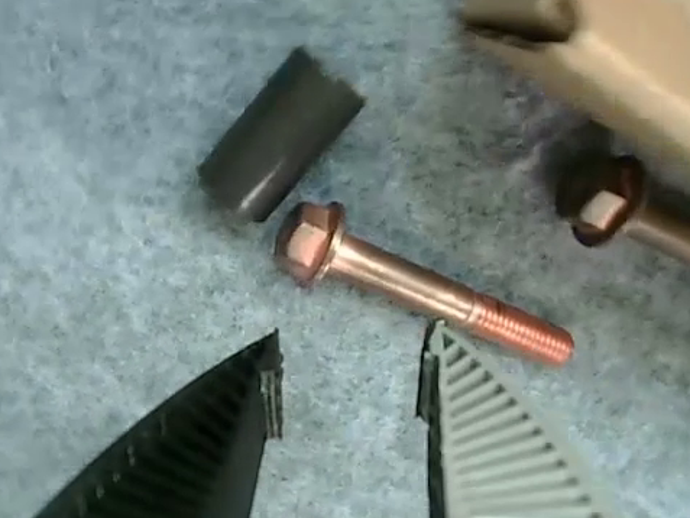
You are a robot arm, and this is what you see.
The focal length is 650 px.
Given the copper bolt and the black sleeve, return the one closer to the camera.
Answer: The black sleeve.
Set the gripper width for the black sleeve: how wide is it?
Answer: Around 0.016m.
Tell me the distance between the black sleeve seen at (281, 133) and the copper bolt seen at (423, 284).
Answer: Around 0.048m.
